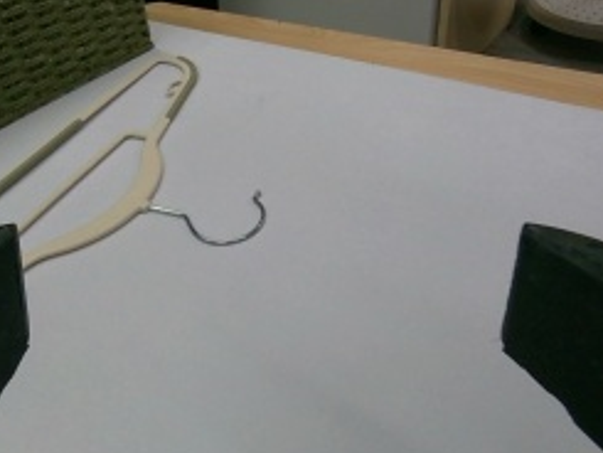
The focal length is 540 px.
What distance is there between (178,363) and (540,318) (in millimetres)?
185

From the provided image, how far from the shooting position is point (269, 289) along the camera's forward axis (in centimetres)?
27.9

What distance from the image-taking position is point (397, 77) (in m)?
0.45

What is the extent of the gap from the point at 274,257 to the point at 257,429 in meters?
0.10

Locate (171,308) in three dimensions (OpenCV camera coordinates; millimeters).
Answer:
(-68, 43, 271)

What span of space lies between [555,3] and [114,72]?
1656mm

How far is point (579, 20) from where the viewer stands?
1664 mm

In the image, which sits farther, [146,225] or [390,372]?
[146,225]

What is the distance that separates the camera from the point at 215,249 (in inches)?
11.89

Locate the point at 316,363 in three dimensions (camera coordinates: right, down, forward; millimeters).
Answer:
(6, 61, 245)

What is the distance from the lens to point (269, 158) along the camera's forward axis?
0.37m

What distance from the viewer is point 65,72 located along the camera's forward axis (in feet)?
1.50

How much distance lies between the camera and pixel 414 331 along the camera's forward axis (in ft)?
0.85

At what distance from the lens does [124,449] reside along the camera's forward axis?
8.42 inches

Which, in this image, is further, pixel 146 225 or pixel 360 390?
pixel 146 225

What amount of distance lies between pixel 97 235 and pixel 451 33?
141.3 centimetres

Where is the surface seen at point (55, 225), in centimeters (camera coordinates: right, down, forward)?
(-15.8, -0.1, 32.4)

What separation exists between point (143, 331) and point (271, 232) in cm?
9.4

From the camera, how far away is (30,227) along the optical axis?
32.4 centimetres

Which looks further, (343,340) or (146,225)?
(146,225)

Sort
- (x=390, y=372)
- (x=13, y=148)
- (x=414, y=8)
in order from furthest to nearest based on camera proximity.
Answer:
(x=414, y=8) > (x=13, y=148) > (x=390, y=372)

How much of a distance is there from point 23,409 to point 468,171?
0.926 ft

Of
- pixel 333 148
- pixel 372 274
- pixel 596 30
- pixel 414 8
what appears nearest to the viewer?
pixel 372 274
